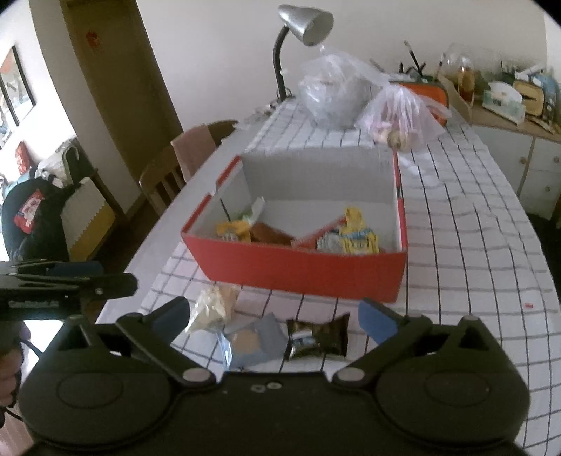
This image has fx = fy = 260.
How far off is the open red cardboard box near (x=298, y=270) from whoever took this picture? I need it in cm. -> About 30.5 cm.
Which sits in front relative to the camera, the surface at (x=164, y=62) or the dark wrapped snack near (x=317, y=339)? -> The dark wrapped snack near (x=317, y=339).
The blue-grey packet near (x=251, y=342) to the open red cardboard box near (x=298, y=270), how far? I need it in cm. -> About 10.7 cm.
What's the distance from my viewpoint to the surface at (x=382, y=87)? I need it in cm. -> About 52.0 cm.
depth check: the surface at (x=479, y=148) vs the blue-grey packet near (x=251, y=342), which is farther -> The surface at (x=479, y=148).
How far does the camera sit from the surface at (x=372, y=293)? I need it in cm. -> About 30.6 cm.
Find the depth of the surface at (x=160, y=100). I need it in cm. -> About 232.7 cm.
